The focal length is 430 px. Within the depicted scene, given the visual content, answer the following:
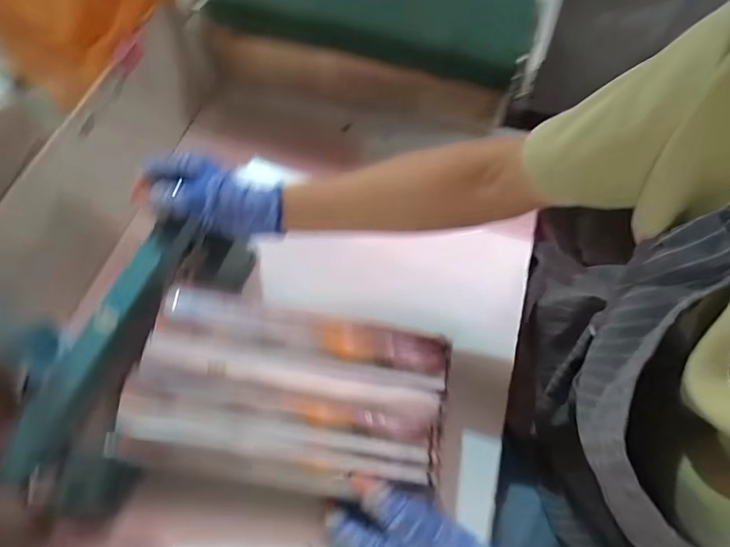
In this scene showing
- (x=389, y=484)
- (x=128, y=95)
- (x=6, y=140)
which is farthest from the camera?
(x=6, y=140)

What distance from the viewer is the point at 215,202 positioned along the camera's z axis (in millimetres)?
378

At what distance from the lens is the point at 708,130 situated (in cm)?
20.7

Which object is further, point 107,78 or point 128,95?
point 128,95

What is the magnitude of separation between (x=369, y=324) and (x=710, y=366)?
0.27 metres

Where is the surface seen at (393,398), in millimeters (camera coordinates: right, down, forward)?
(26, 113, 388)

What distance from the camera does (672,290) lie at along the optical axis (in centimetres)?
23.8

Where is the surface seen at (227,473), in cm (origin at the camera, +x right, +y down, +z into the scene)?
(-11.9, 17.3, 36.9)

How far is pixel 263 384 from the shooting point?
1.234 feet

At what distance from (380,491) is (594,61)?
103.7cm

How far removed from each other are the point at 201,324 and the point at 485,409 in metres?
0.30

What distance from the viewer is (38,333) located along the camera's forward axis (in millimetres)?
422

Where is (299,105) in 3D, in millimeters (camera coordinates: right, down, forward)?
(-94, -243, 619)

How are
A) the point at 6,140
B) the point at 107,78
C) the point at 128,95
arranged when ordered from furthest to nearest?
the point at 6,140, the point at 128,95, the point at 107,78

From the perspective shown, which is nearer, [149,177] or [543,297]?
[149,177]

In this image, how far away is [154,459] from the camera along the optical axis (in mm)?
364

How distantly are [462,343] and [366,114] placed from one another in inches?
13.38

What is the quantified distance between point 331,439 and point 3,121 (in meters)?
1.10

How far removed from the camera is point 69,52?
595mm

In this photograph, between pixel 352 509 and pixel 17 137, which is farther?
pixel 17 137

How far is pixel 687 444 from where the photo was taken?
0.716ft

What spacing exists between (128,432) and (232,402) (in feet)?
0.29

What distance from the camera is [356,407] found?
1.247 feet
